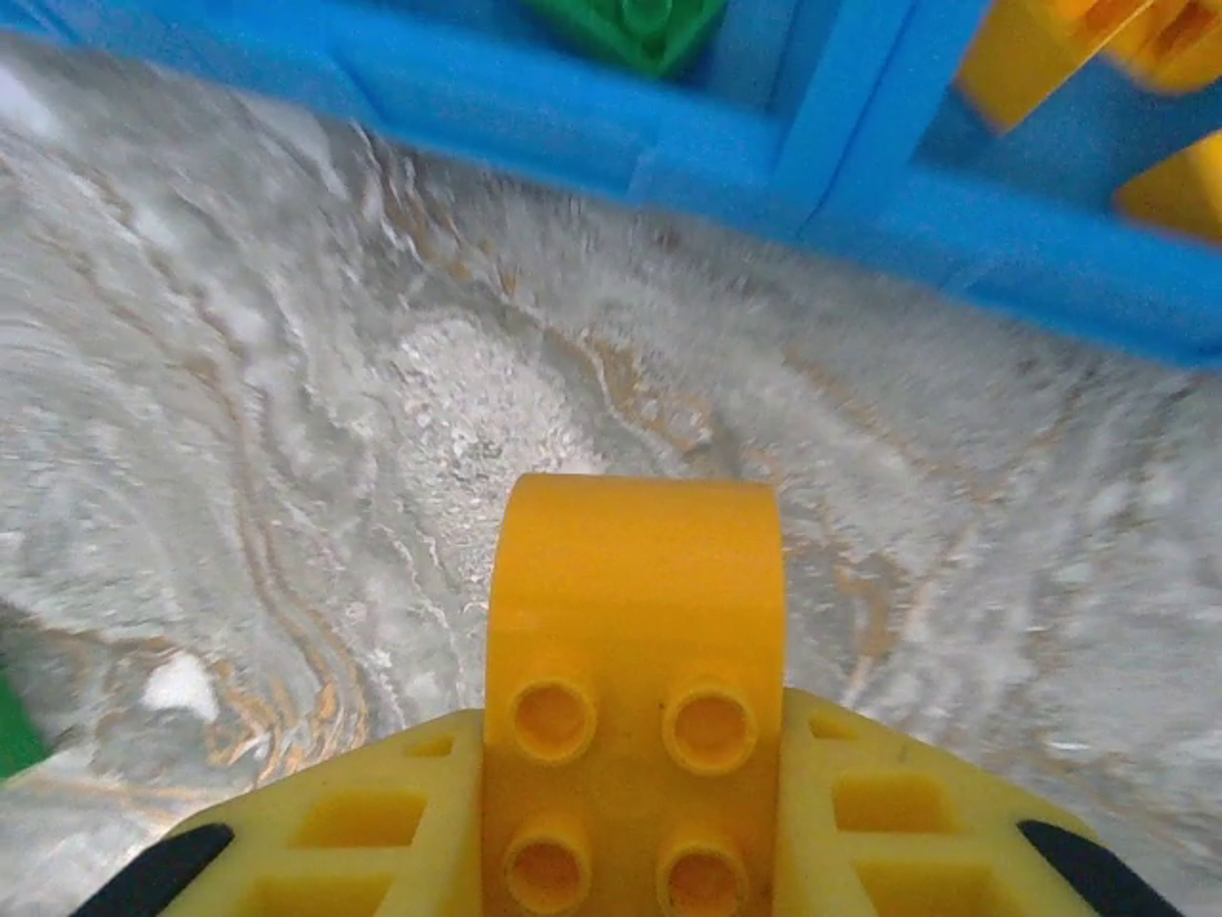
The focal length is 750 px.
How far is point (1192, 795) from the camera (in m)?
0.213
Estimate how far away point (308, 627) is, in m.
0.212
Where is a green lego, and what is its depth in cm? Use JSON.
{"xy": [646, 37], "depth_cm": 19.5}
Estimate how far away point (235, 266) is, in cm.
21.6
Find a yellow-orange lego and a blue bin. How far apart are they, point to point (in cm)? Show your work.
Yellow-orange lego: pixel (638, 610), depth ≈ 8.2 cm
Blue bin: pixel (816, 132), depth ≈ 15.1 cm
Offset in the image plane ≈ 9.1 cm
Depth offset = 15.1 − 8.2 = 6.9 cm
Straight-line distance = √(offset in the image plane² + depth offset²) = √(9.1² + 6.9²) = 11.4 cm
